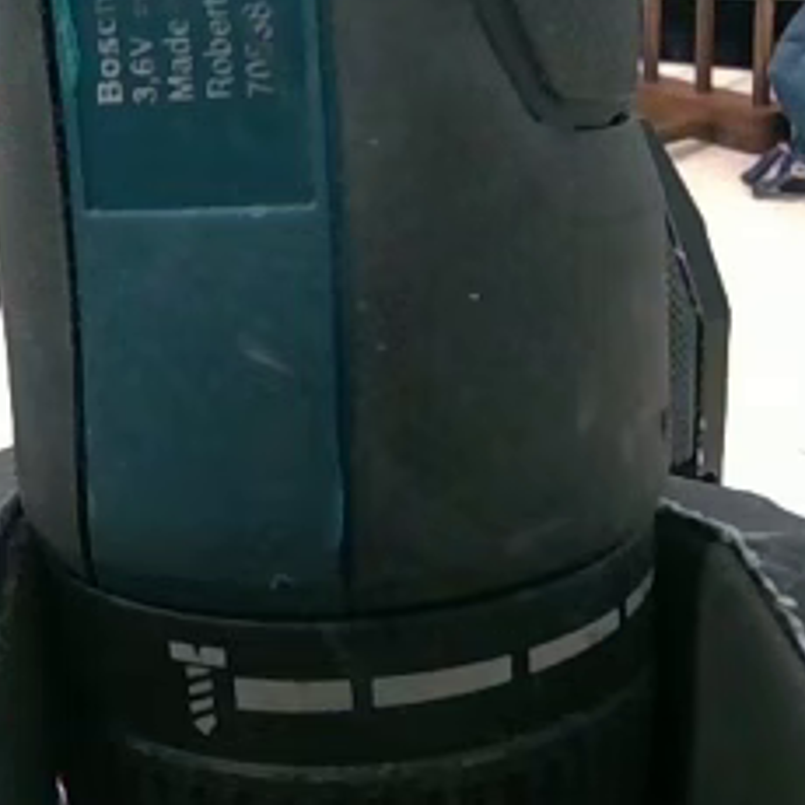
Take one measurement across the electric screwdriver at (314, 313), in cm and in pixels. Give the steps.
Real span ≈ 3.6 cm
Opposite edges: (7, 331), (664, 294)
Span in pixels = √((664 - 7)² + (331 - 294)²) = 658 px
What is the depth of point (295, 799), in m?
0.071
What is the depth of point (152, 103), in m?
0.067
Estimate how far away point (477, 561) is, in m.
0.068
